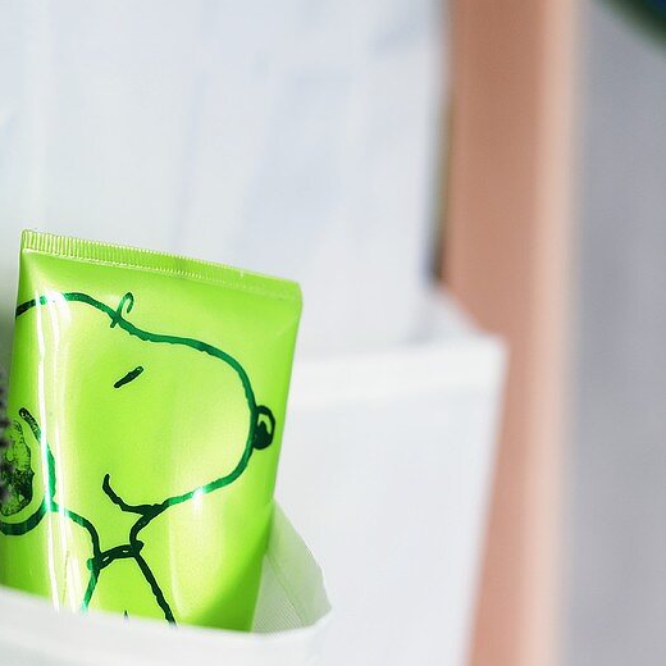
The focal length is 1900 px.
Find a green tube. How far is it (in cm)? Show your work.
Pixel: (144, 432)
Opposite edges: (141, 615), (146, 251)
Size in pixels = √((146 - 141)² + (615 - 251)²) = 364 px
Physical size ≈ 6.9 cm
Distance from the camera = focal length × physical size / size in pixels = 1900 × 6.9 / 364 = 36.0 cm
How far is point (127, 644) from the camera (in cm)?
32.9
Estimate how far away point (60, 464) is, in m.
0.356
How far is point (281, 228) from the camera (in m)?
0.458
